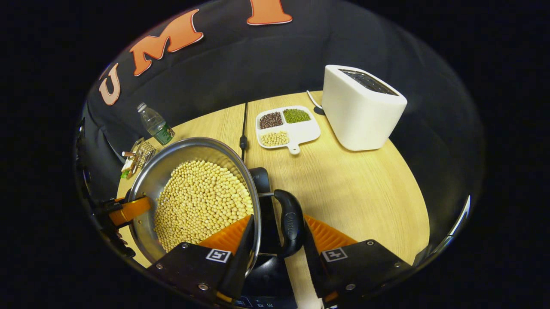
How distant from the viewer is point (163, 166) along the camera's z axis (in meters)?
0.187

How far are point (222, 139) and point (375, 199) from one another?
0.427 metres

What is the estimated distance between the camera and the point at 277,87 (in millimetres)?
517

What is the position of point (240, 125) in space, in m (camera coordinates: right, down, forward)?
(-0.108, -0.114, 0.408)

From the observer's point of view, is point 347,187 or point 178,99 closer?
point 347,187

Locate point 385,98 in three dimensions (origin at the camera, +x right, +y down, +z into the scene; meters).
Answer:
(0.191, -0.117, 0.162)

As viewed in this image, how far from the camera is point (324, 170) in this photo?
0.278 meters

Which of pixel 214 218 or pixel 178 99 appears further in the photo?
pixel 178 99

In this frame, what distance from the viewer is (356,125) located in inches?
8.94

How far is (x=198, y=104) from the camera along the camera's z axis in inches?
20.45

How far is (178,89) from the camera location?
41.8 cm

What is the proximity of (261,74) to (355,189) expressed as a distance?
540 mm

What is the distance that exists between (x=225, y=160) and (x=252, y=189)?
83 millimetres

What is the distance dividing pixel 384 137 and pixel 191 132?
1.990 ft

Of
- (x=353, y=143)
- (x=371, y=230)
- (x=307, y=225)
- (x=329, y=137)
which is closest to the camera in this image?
(x=307, y=225)

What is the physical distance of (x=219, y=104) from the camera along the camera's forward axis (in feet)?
1.794

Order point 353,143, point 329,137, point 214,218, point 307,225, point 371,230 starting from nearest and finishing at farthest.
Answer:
point 307,225
point 214,218
point 371,230
point 353,143
point 329,137

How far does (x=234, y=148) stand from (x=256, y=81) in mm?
348

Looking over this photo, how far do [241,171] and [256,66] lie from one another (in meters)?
0.498

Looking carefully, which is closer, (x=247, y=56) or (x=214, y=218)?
(x=214, y=218)

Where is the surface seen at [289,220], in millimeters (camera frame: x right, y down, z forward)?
(12, 63, 110)

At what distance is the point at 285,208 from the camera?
0.121 m

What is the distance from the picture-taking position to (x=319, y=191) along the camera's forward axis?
25.3cm
